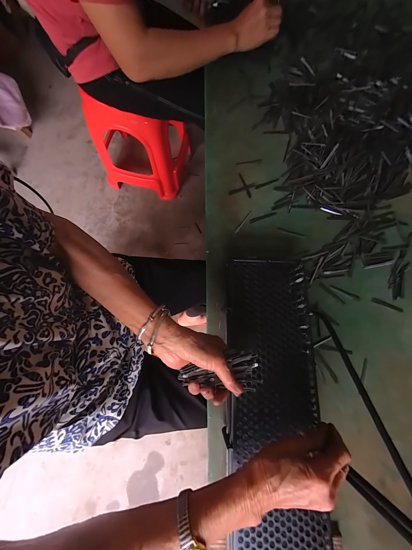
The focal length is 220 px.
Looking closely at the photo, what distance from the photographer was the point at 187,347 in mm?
288

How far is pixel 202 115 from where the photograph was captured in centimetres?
66.6

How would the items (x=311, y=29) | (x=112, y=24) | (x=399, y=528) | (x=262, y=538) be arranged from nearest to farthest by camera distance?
(x=399, y=528)
(x=112, y=24)
(x=262, y=538)
(x=311, y=29)

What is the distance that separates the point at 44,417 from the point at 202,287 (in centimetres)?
37.0

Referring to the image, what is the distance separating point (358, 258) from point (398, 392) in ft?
0.887

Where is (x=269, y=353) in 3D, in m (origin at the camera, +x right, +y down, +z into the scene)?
(0.131, 0.163, 0.475)

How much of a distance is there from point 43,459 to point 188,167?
1.509 m

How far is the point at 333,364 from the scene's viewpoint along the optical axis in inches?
17.99

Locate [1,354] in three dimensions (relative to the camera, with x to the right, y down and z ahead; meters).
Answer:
(-0.194, 0.074, 0.198)

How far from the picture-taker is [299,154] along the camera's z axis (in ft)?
1.690

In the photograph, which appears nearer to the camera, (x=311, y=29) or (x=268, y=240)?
(x=268, y=240)

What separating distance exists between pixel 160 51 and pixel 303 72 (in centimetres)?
39.1

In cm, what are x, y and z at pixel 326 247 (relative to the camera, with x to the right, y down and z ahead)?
(26.5, -6.5, 49.3)

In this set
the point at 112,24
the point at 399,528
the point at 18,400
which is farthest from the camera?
the point at 112,24

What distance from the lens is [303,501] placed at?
26.9 centimetres

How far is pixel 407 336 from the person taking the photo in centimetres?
47.8

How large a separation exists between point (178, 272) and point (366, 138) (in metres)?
0.557

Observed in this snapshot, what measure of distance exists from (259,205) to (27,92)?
5.634ft

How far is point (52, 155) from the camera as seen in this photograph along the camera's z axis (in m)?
1.174

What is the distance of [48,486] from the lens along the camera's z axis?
0.871 meters

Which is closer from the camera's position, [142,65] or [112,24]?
[112,24]

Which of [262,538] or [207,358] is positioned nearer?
[207,358]

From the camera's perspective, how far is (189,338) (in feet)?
0.953
